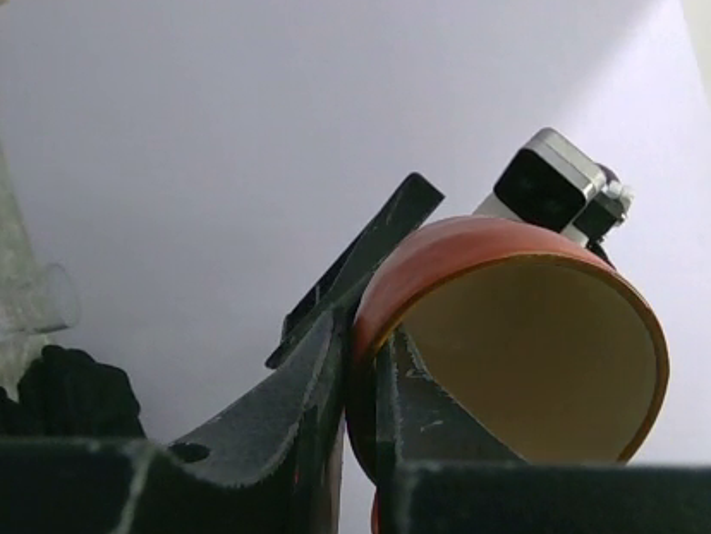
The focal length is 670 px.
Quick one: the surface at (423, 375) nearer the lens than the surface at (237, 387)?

yes

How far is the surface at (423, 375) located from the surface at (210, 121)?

0.76 m

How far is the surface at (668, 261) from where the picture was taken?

0.86 m

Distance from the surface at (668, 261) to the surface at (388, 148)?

0.40 m

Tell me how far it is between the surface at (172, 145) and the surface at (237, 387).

0.30 m

